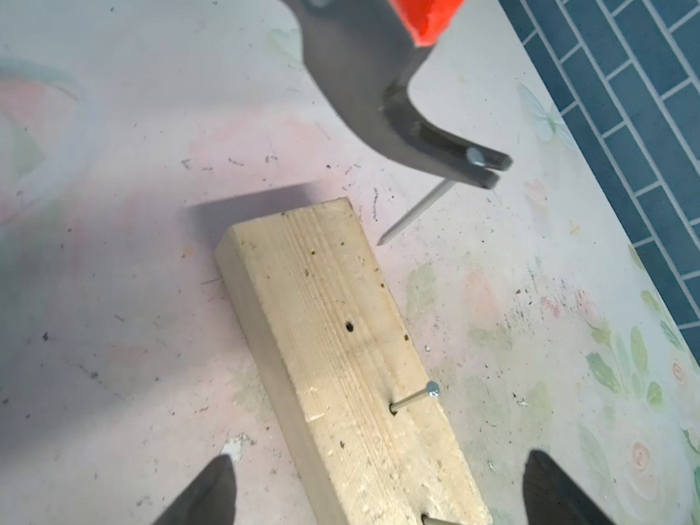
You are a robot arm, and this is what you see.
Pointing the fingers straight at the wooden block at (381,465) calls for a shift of 2 millimeters to the right and 98 millimeters down.
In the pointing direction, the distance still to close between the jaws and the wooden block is 66 millimeters.
